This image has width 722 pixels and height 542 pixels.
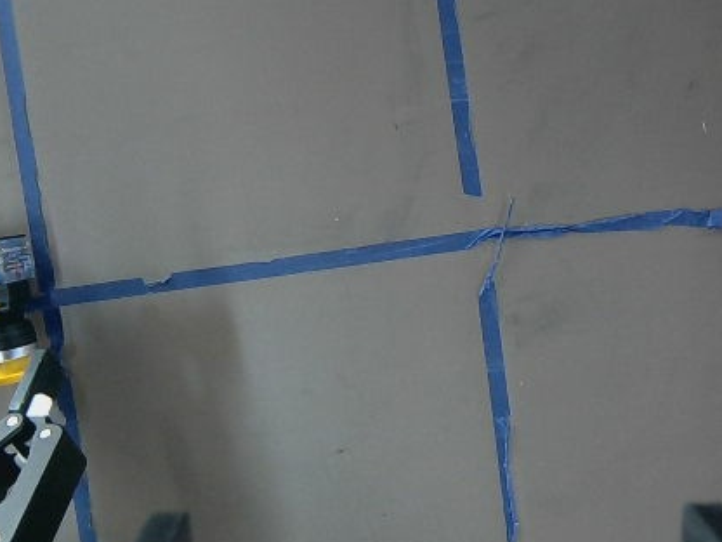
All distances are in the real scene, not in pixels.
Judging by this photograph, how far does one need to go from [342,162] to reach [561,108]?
0.401 feet

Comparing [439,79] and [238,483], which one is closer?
[439,79]

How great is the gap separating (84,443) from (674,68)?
0.388m

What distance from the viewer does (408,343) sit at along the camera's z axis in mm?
451

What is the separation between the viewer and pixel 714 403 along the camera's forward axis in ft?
1.466

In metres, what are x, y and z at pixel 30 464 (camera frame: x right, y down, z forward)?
(-0.143, 0.084, 0.354)

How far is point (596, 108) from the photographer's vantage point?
43.2cm

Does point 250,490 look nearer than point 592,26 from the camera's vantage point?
No

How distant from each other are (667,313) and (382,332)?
15.7cm

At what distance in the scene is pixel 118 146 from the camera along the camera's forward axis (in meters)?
0.446

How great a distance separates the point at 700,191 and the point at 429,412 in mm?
191

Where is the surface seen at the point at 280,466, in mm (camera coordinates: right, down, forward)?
(-46, 110, 462)

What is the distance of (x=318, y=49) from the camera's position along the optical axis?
0.435m

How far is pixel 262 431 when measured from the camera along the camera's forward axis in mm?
460

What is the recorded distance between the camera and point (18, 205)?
17.80 inches

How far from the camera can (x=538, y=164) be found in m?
0.436

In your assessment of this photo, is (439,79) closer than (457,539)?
Yes

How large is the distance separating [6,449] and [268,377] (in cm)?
14.1

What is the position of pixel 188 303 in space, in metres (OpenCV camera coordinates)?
(-0.097, 0.018, 0.454)

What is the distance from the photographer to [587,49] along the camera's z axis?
42.8 centimetres

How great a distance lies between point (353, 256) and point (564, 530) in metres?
0.195
